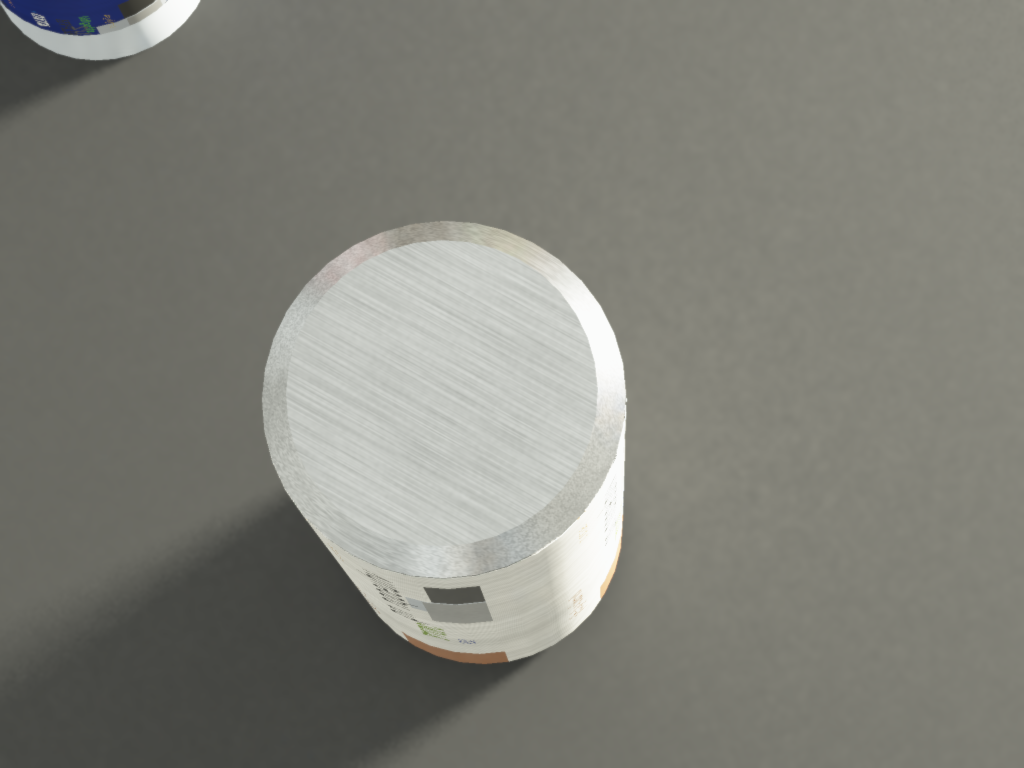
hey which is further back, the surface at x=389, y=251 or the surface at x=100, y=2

Looks like the surface at x=100, y=2.

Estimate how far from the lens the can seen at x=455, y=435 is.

The depth is 0.369 m.

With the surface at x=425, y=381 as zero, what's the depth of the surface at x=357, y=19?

0.153 m.

